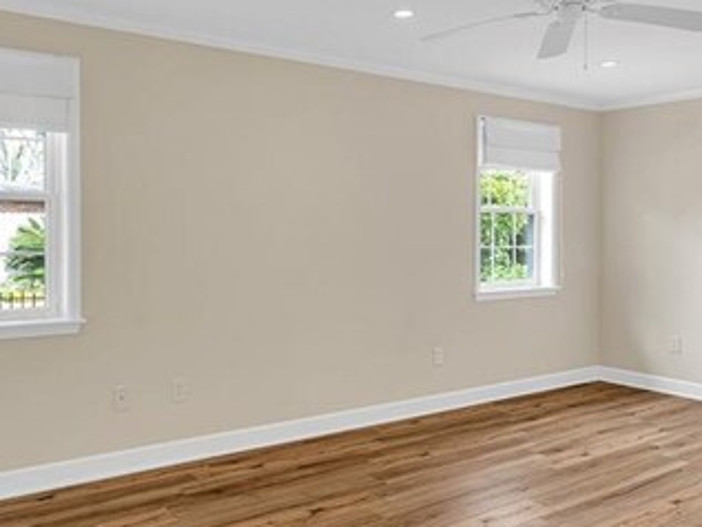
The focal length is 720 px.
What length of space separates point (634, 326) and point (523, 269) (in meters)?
1.11

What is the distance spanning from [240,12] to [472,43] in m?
1.49

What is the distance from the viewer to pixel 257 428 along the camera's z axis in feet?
14.8

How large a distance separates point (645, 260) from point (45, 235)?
4.86m

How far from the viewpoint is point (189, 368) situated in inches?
167

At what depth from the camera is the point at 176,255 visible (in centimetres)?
417

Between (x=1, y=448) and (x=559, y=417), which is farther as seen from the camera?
(x=559, y=417)

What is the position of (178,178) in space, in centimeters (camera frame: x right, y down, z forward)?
(-101, -50, 415)

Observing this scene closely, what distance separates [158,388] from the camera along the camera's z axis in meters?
4.13

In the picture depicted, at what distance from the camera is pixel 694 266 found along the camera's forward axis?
5990 mm

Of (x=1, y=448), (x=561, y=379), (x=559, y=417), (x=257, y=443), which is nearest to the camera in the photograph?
(x=1, y=448)

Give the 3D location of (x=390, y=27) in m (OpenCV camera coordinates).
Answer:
(0.22, -1.35, 4.10)

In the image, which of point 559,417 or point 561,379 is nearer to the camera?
point 559,417

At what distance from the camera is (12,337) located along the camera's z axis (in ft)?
11.9

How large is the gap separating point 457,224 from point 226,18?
2456mm

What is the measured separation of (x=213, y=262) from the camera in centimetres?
432

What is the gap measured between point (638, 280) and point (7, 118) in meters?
5.15

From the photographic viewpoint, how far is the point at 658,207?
6204 mm

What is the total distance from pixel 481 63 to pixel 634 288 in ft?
8.66

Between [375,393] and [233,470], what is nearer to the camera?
[233,470]

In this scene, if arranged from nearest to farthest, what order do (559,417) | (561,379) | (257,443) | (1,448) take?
(1,448) < (257,443) < (559,417) < (561,379)

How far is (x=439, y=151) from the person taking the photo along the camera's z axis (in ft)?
17.8

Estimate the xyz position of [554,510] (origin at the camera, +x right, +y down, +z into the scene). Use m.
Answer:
(0.99, 1.20, 3.58)
